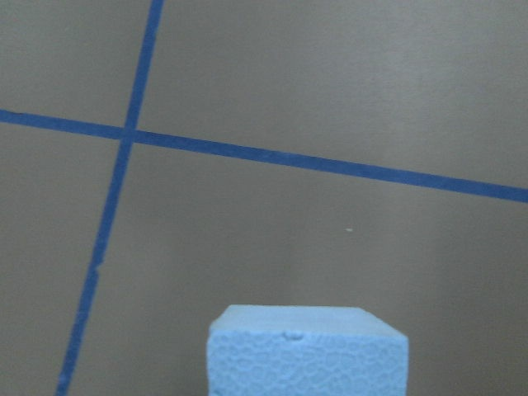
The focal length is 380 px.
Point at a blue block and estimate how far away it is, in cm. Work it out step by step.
Position in the image: (266, 351)
Edges: (207, 350), (407, 350)
Apparent size = 407 − 207 = 200 px
Real size ≈ 5.6 cm
Depth = focal length × real size / apparent size = 380 × 5.6 / 200 = 10.6 cm
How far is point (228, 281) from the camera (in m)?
0.283
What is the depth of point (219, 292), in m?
0.283
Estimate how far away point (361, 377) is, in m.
0.105
